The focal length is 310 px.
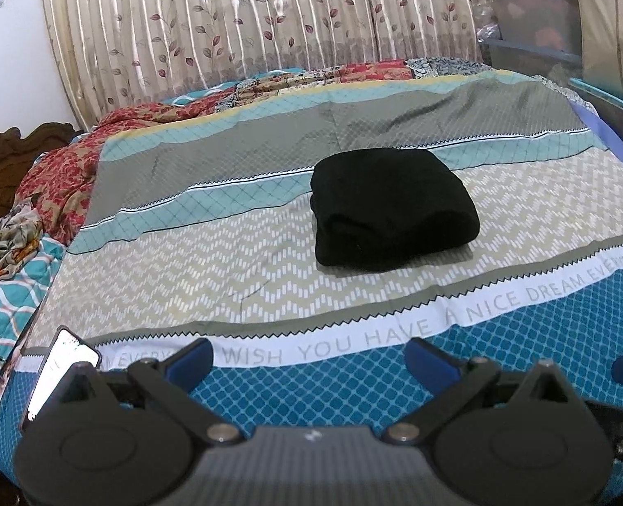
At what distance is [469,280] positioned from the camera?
30.4 centimetres

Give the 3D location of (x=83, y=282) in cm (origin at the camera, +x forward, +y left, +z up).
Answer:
(48.4, 45.7, -5.2)

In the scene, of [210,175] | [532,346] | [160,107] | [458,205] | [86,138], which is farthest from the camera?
[160,107]

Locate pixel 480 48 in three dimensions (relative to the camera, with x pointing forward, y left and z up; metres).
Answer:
(1.003, -0.765, 0.948)

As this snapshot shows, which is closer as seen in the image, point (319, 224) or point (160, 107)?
point (319, 224)

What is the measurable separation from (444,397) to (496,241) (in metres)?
0.339

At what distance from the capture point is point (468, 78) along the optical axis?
64.9 centimetres

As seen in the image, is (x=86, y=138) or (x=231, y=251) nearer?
(x=231, y=251)

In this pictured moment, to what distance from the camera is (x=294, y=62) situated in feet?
3.680

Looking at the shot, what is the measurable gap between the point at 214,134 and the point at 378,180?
1.632ft

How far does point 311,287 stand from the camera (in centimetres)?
36.4

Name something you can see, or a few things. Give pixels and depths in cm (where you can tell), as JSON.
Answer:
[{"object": "pleated leaf-print curtain", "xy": [264, 41], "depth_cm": 104.1}, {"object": "striped patterned bedsheet", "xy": [223, 275], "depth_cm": 40.9}, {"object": "lit rectangular phone", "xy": [62, 369]}]

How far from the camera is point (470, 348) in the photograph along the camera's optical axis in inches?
9.57

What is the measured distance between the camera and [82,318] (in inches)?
15.38

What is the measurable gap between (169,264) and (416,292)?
0.375 metres

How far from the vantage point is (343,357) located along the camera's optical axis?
27.4cm

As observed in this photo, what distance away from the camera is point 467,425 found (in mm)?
51

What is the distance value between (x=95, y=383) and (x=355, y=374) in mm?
227
